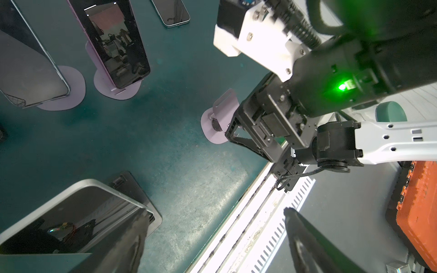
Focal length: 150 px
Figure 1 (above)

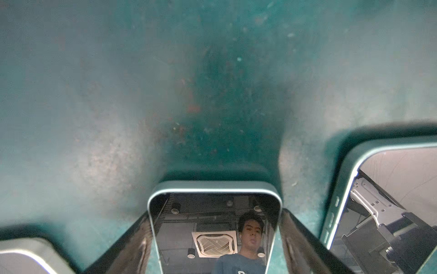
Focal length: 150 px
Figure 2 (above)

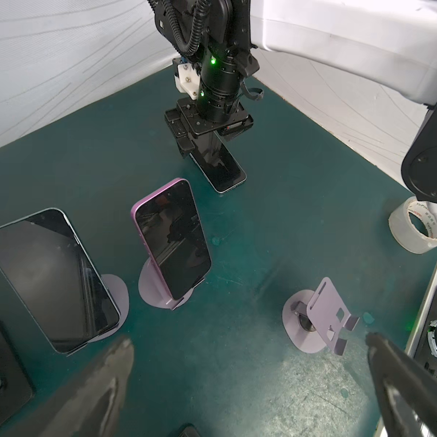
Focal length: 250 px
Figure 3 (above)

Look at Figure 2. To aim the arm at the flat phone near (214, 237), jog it 0 mm left and 5 mm down.
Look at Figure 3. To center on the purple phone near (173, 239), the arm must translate left.
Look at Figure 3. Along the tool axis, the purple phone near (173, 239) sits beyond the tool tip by 180 mm.
